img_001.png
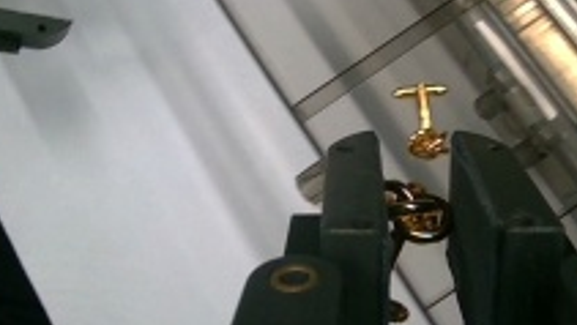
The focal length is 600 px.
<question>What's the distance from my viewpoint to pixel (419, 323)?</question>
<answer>roughly 0.246 metres</answer>
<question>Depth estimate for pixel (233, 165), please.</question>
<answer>roughly 0.273 metres</answer>
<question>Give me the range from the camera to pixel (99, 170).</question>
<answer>roughly 0.285 metres</answer>
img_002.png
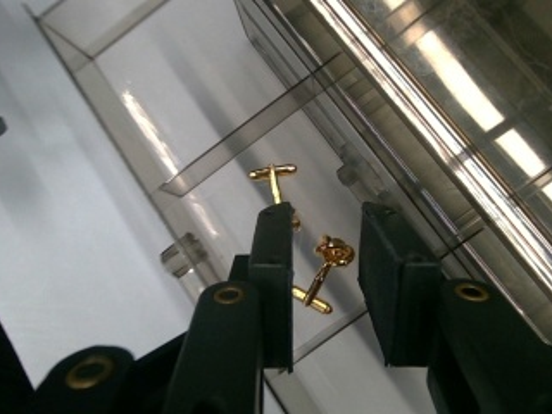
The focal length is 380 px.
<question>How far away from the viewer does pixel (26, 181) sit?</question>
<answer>roughly 0.232 metres</answer>
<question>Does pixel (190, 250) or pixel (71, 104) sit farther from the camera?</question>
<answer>pixel (71, 104)</answer>
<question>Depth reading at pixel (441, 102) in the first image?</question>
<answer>roughly 0.258 metres</answer>
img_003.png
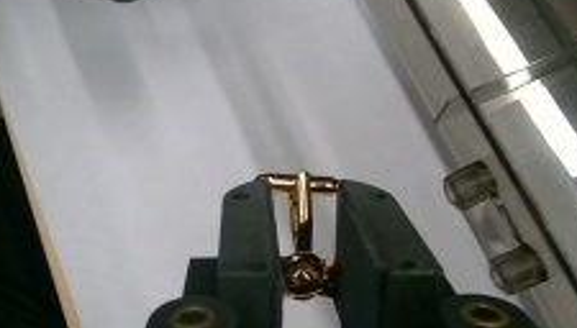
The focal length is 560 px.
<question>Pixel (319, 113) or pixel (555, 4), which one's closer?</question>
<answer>pixel (555, 4)</answer>
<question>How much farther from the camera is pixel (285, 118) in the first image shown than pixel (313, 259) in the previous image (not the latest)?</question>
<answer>0.070 metres</answer>
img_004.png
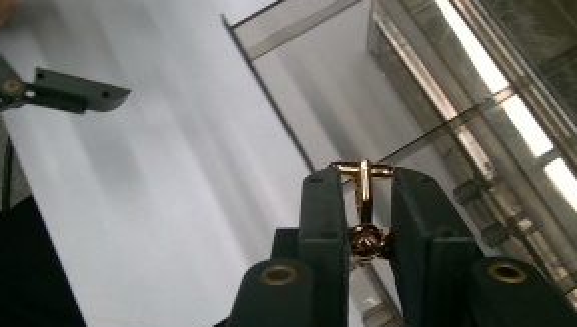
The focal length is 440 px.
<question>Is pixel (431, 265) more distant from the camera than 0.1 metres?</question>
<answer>no</answer>
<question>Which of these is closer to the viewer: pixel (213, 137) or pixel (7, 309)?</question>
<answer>pixel (213, 137)</answer>
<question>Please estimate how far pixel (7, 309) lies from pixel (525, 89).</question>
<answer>roughly 0.365 metres</answer>
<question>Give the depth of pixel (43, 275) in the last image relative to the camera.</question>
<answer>roughly 0.344 metres</answer>
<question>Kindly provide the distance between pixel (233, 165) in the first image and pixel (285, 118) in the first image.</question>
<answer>roughly 0.031 metres</answer>
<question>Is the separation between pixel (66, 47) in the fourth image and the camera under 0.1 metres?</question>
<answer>no</answer>
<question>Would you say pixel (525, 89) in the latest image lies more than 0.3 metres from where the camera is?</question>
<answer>no</answer>
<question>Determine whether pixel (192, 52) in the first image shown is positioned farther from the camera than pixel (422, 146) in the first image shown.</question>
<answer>yes</answer>
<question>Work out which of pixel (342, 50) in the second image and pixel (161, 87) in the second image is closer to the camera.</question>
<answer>pixel (342, 50) in the second image</answer>
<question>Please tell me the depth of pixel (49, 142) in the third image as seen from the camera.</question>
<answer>roughly 0.239 metres</answer>
